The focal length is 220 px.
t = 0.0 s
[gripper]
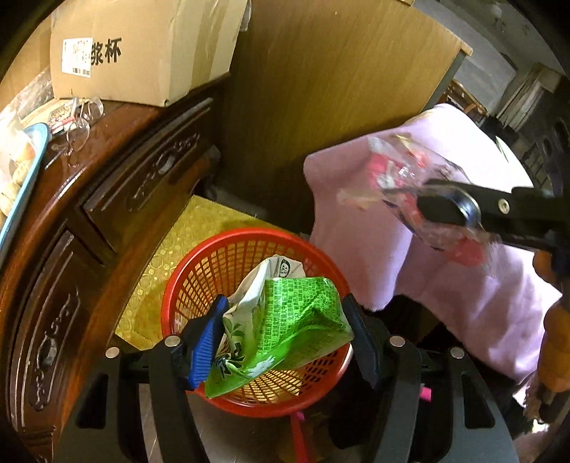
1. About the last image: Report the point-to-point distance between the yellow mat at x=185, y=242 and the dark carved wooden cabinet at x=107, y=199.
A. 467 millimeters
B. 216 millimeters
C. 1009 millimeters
B.
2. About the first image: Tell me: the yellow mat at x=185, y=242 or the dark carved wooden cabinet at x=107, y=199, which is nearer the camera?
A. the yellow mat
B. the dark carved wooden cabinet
B.
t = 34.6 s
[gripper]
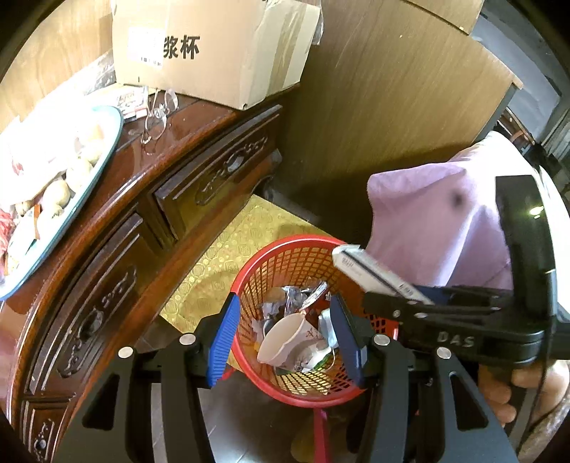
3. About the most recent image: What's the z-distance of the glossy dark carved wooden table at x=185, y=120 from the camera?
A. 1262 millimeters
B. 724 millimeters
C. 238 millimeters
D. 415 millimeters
C.
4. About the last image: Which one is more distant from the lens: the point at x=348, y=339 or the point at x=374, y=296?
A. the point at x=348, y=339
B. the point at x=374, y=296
B.
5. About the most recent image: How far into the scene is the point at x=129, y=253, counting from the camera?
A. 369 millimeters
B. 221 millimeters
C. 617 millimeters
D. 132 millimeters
B.
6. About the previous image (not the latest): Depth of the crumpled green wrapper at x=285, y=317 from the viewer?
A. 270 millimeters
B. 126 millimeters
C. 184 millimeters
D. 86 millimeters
D.
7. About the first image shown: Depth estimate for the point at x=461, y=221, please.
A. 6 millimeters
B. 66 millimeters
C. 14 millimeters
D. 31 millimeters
B.
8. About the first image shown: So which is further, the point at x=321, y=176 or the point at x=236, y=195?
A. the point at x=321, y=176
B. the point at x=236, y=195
B.
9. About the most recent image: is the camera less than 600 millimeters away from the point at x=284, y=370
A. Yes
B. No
A.
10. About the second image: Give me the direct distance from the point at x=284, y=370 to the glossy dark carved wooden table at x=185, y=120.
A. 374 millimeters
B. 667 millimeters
A.
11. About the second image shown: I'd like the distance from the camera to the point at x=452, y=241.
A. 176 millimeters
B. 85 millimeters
A.
